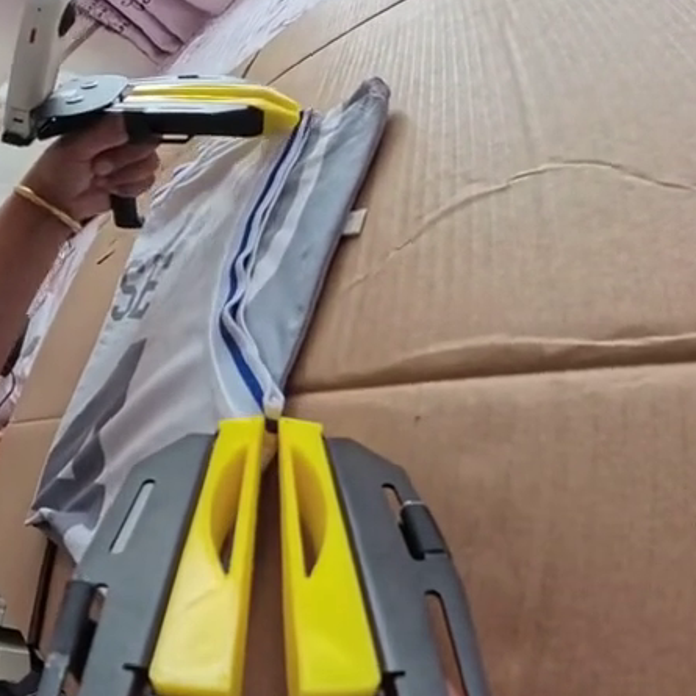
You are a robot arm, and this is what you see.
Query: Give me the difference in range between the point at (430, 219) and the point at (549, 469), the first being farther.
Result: The distance from the camera to the point at (430, 219) minus the distance to the point at (549, 469) comes out to 14.7cm.
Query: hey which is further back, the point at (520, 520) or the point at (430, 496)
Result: Of the point at (520, 520) and the point at (430, 496), the one with the larger depth is the point at (430, 496).
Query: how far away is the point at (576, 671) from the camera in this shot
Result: The range from the camera to the point at (576, 671) is 15.5cm.
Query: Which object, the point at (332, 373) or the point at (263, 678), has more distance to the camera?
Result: As for the point at (332, 373) and the point at (263, 678), the farther away is the point at (332, 373).
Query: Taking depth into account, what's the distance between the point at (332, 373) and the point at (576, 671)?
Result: The point at (332, 373) and the point at (576, 671) are 25.5cm apart.
